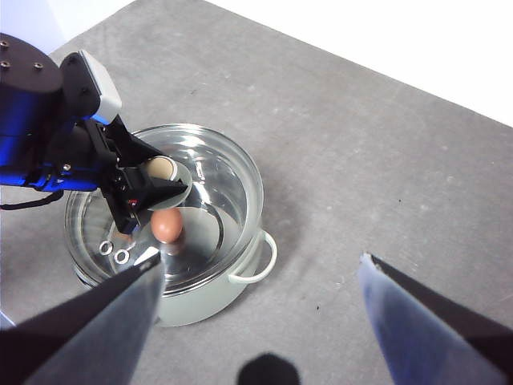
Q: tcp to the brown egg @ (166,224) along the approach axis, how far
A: 0.316 metres.
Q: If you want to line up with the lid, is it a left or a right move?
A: Left.
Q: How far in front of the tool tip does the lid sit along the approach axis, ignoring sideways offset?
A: 0.391 metres.
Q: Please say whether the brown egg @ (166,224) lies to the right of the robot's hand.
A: No.
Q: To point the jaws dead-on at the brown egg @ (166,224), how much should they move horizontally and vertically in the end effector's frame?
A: Left by 0.127 metres; down by 0.141 metres.
